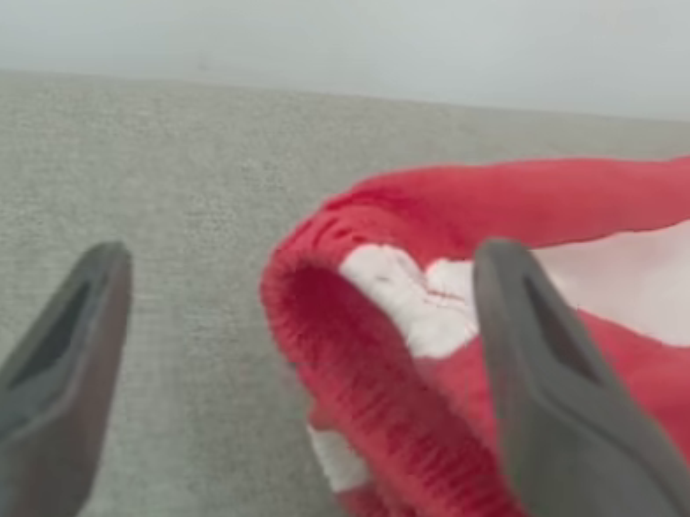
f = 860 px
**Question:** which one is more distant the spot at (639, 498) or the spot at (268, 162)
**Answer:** spot at (268, 162)

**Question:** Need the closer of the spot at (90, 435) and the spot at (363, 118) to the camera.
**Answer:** spot at (90, 435)

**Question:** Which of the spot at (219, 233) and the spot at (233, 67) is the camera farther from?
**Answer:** spot at (233, 67)

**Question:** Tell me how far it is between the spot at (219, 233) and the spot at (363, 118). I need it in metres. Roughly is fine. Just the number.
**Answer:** 0.13

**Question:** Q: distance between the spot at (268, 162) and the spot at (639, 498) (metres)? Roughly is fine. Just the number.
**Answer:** 0.23

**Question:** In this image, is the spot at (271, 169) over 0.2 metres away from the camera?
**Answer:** yes

